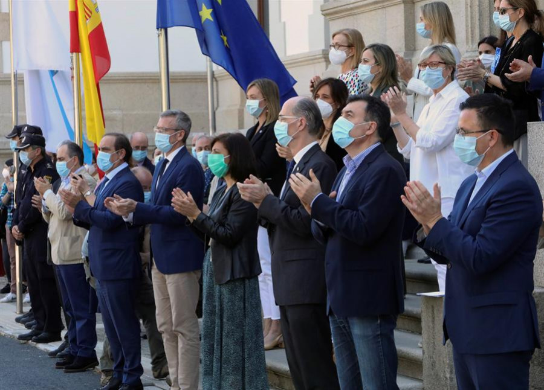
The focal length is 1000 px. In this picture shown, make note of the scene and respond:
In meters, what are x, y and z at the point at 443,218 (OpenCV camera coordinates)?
(0.75, 0.10, 4.41)

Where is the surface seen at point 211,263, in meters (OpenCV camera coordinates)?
(-0.41, 0.46, 6.79)

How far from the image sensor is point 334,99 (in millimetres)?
7102

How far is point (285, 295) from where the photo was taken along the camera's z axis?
5.83m

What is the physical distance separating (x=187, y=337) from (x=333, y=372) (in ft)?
5.85

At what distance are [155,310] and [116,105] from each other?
1067 cm

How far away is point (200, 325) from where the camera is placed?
9.46m

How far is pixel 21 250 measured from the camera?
40.2ft

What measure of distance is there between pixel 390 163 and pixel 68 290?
491 centimetres

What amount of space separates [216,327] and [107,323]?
5.30ft

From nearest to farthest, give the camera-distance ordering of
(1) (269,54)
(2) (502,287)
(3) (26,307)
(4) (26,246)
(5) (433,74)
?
1. (2) (502,287)
2. (5) (433,74)
3. (1) (269,54)
4. (4) (26,246)
5. (3) (26,307)

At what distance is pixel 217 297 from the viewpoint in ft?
22.1

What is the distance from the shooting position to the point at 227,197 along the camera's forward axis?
6742 mm

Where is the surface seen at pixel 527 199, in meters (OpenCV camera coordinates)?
(1.11, 0.02, 4.37)

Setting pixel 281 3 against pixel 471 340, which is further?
pixel 281 3

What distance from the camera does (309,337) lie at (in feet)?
18.9

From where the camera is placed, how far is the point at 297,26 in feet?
47.6

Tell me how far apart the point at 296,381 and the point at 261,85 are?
8.58 ft

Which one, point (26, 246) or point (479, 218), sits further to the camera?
point (26, 246)

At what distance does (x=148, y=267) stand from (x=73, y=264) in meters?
1.48

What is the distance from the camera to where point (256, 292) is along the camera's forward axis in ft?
22.2

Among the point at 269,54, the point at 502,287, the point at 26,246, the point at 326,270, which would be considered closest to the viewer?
the point at 502,287
